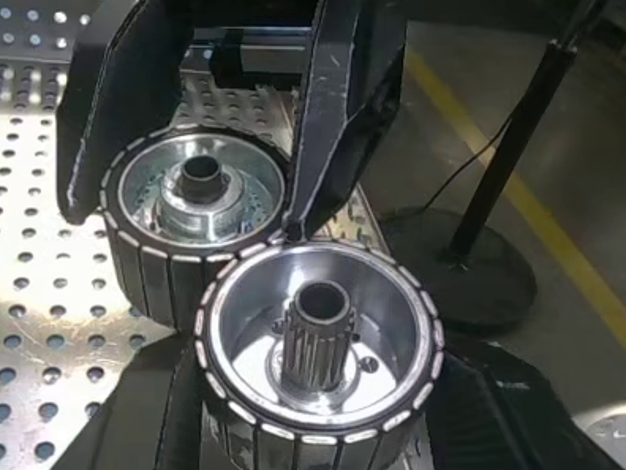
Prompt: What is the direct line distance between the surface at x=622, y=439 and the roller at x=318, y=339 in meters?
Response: 0.336 meters

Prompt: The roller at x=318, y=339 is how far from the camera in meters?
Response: 0.090 meters

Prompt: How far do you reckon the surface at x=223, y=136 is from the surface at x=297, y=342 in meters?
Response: 0.055 meters

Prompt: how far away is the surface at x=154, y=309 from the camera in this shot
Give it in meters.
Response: 0.116 meters

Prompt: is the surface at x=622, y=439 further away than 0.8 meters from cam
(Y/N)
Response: N

